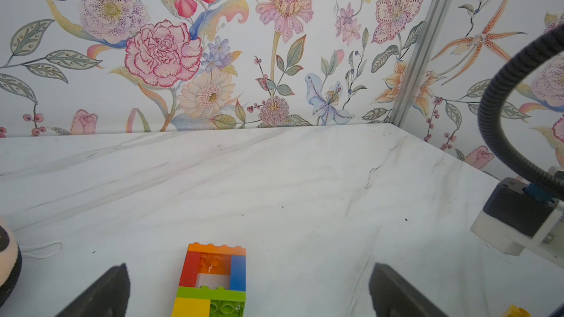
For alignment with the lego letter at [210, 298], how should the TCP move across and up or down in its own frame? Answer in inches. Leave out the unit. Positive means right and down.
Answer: (-1.4, 5.3)
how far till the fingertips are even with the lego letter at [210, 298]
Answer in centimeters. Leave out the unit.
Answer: 7.9
